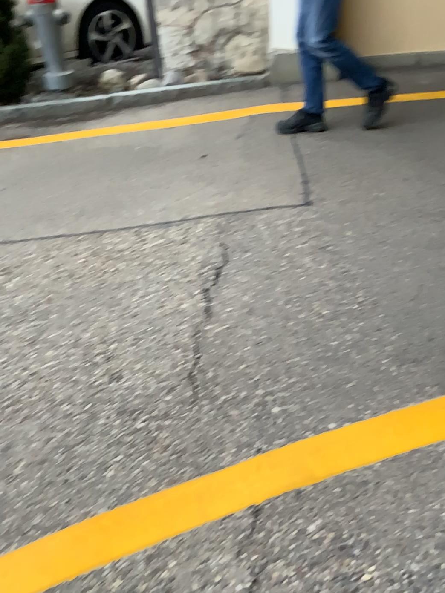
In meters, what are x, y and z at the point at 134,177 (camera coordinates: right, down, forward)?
(-0.49, -0.66, 3.83)

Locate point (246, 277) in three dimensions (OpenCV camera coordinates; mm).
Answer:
(94, -76, 2626)

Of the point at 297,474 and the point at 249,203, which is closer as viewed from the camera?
the point at 297,474

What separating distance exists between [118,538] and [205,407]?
0.50 m

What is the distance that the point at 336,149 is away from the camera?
148 inches

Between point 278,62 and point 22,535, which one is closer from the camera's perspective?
point 22,535

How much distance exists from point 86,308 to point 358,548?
4.83 ft

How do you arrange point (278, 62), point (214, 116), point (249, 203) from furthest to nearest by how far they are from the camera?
point (278, 62) > point (214, 116) > point (249, 203)

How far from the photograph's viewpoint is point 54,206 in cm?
362

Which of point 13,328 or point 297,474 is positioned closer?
point 297,474

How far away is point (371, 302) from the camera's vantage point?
2.36m

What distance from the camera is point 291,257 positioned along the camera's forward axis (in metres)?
2.72

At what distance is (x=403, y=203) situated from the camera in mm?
3057

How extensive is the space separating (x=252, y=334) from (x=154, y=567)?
0.94 metres

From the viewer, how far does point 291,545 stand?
153cm

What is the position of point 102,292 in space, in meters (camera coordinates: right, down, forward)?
(-0.47, -0.01, 2.69)

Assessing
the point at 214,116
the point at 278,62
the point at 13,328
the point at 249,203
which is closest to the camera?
the point at 13,328

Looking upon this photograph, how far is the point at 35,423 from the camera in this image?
206 centimetres

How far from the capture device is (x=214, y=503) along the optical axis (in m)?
1.68

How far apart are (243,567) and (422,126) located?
10.4ft

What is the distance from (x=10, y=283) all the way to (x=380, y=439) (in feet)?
5.83

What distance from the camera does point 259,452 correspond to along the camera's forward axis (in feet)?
5.96

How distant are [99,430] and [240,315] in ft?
2.20
